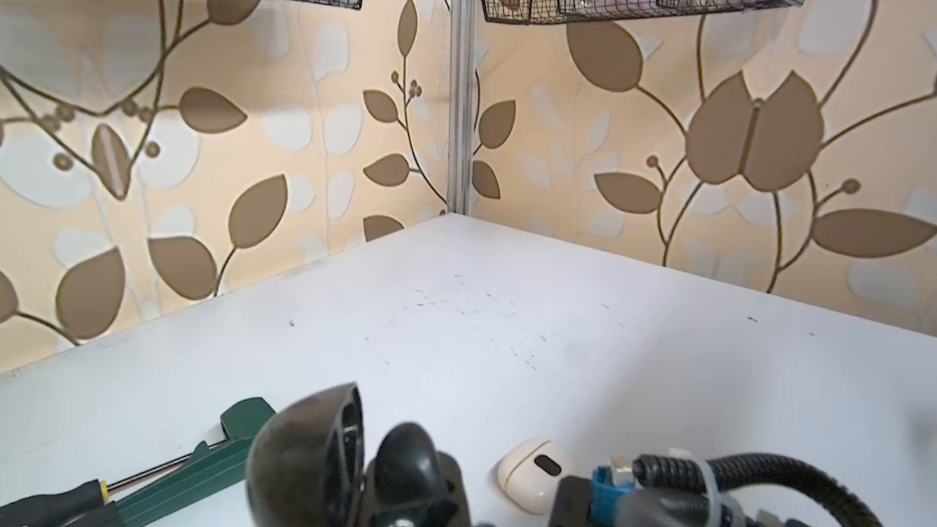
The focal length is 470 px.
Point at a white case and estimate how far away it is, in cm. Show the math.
Location: (534, 484)
Edge pixels: (514, 503), (552, 441)
Span in pixels = sqrt((552 - 514)^2 + (503 - 441)^2) = 73 px
Actual span ≈ 5.0 cm
Depth = focal length * actual span / span in pixels = 470 * 5.0 / 73 = 32.2 cm
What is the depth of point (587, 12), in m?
0.592
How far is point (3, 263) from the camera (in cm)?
46.7
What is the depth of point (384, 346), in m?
0.495
